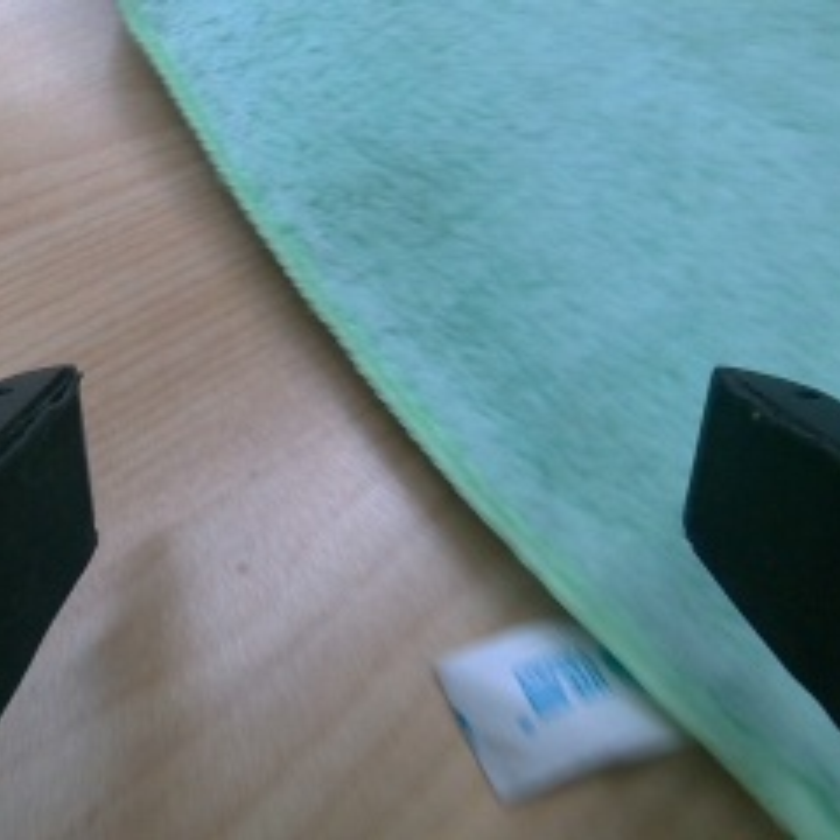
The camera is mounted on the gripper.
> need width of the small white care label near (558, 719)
2.6 centimeters.
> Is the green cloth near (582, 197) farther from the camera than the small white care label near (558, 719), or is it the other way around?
The green cloth.
